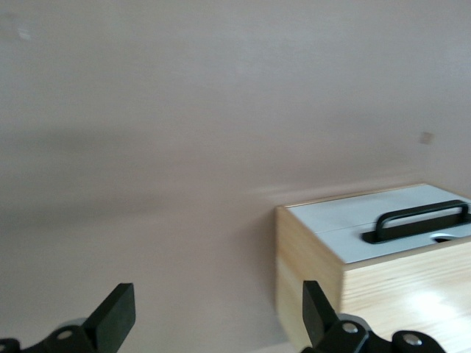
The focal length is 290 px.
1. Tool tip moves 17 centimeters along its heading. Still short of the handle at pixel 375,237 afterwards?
Yes
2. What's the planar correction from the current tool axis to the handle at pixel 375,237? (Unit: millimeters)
Right 201 millimeters, down 37 millimeters
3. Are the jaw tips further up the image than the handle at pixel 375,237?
No
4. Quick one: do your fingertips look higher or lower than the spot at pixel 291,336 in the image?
Higher
